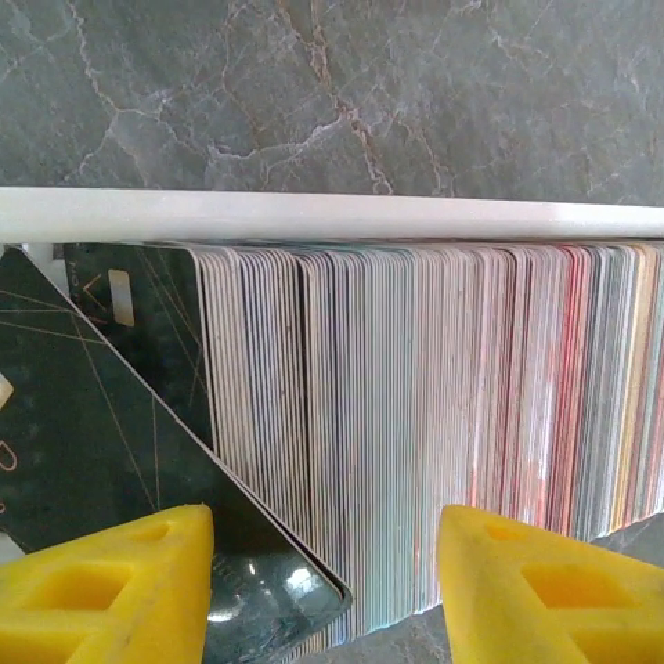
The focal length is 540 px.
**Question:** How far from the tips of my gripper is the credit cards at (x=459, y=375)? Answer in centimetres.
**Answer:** 4.3 centimetres away.

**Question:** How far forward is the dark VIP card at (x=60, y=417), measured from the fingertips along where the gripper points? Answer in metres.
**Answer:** Around 0.011 metres forward.

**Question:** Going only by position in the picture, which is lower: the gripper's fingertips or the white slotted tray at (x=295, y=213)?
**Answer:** The gripper's fingertips are lower in the picture.

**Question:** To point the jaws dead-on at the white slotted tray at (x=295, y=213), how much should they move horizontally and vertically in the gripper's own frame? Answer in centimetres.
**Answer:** Go 0.6 centimetres left and 4.6 centimetres up.

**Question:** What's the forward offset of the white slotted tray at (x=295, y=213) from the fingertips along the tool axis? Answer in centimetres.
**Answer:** Still 3.6 centimetres.

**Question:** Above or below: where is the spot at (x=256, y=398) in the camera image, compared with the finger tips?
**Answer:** The spot at (x=256, y=398) appears above the finger tips in the camera image.

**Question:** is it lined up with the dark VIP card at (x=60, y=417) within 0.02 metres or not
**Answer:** no

